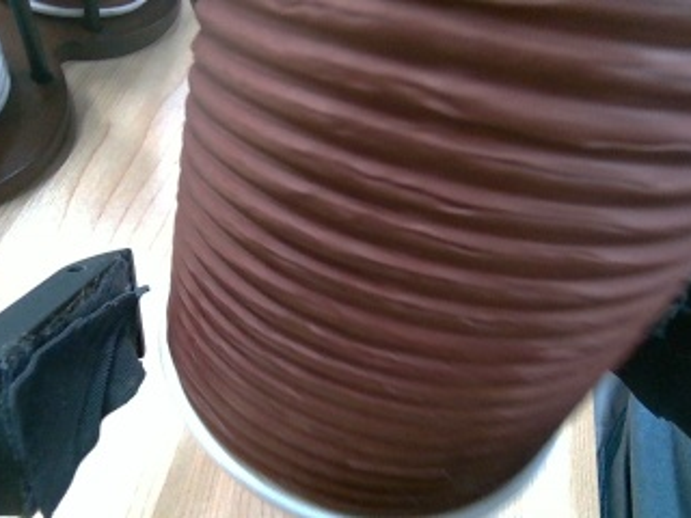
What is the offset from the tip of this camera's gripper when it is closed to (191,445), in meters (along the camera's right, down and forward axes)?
(-0.059, 0.058, 0.048)

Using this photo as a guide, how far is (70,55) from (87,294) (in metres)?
0.193

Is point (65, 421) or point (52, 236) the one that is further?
point (52, 236)

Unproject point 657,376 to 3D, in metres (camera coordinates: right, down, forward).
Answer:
(0.047, 0.018, 0.073)

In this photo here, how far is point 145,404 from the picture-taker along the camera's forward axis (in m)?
0.162

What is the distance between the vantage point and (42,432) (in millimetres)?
60

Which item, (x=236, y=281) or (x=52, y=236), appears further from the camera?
(x=52, y=236)

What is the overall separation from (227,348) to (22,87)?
185 mm

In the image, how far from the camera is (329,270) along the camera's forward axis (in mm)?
54

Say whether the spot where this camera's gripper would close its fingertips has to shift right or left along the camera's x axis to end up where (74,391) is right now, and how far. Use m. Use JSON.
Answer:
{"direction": "left", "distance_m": 0.044}

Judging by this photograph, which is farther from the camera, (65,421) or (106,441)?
(106,441)

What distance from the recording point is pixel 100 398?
0.072 meters

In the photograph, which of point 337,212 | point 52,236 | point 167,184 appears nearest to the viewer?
point 337,212

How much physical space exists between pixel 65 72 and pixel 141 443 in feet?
0.554

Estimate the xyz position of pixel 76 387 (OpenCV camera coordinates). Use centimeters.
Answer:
(-3.9, 1.9, 6.6)

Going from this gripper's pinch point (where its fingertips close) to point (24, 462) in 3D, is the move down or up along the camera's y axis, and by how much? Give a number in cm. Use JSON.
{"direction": "down", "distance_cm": 1.8}

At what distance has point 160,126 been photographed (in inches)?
8.43

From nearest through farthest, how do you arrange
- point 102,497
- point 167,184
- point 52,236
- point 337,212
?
point 337,212 → point 102,497 → point 52,236 → point 167,184

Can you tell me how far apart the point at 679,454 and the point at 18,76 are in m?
0.307

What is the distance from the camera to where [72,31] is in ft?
0.676

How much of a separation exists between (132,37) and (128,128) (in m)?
0.050

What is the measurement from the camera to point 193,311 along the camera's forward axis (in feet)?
0.230

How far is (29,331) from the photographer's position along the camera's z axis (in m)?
0.060

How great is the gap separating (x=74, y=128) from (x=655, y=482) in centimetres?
28.4

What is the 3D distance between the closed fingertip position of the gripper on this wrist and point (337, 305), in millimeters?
58

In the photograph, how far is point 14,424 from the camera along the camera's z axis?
0.055m

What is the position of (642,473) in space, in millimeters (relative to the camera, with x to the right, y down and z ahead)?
(120, 87, 194)
